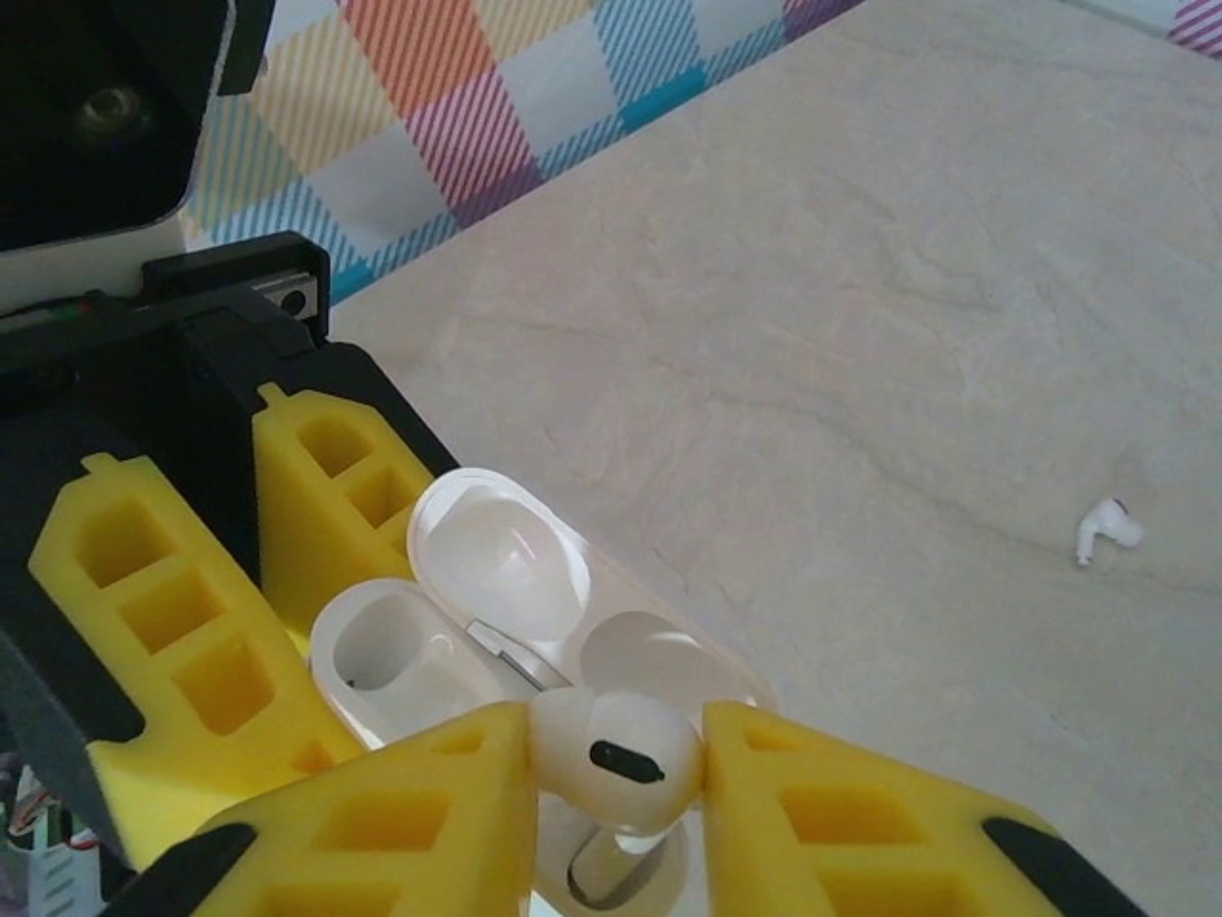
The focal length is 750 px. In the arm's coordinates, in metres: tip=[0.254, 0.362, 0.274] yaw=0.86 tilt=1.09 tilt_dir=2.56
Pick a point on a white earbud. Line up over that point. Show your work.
White earbud: pixel (1110, 520)
Where the gripper would land: (614, 744)
Offset right in the image ~ 0.170 m
Offset up in the image ~ 0.146 m
Image right, in the arm's axes = (cos(yaw), sin(yaw)) = (cos(0.86), sin(0.86)) = (0.652, 0.758)
Image up, in the arm's axes = (-sin(yaw), cos(yaw)) = (-0.758, 0.652)
Move = offset right * image right + offset up * image up = 0.170 * (0.652, 0.758) + 0.146 * (-0.758, 0.652) = (0.000, 0.224) m
Goal = tip + move = (0.254, 0.362) + (0.000, 0.224) = (0.254, 0.586) m
Distance to move = sqrt(0.000**2 + 0.224**2) = 0.224 m
Lined up before the move (within 0.02 m)? 0.224 >= 0.02, so no
